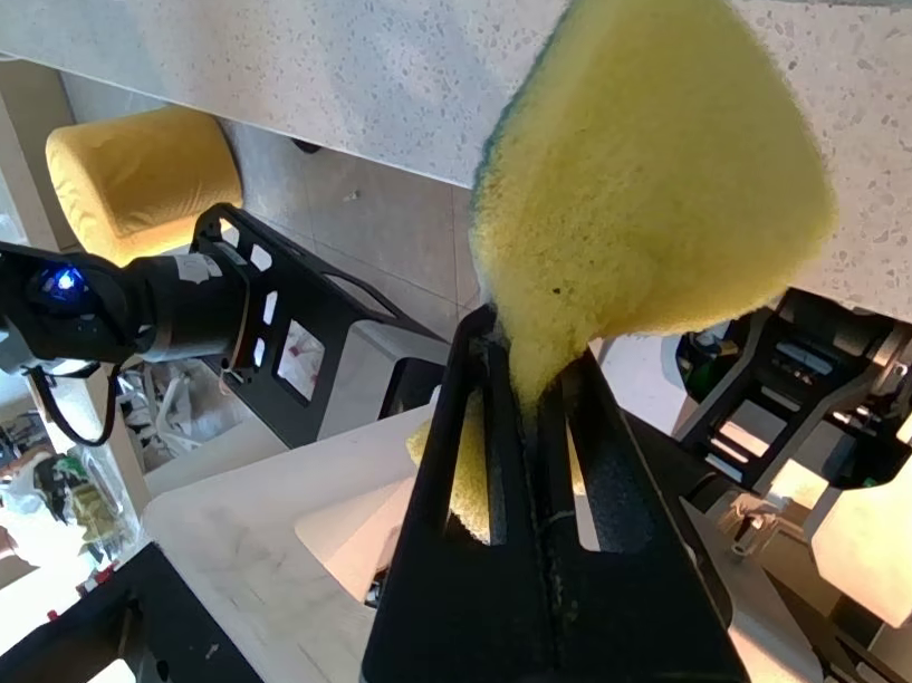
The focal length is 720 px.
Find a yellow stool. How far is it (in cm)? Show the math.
Position in the image: (141, 166)
Endpoints: (62, 205), (230, 153)
Span in the image = √((230 − 62)² + (205 − 153)²) = 176 px
Real span ≈ 52.0 cm
Distance from the camera = focal length × real span ÷ span in the image = 720 × 52.0 ÷ 176 = 212.7 cm
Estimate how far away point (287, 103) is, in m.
0.462
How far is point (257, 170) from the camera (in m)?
2.267
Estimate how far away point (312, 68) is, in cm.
42.8
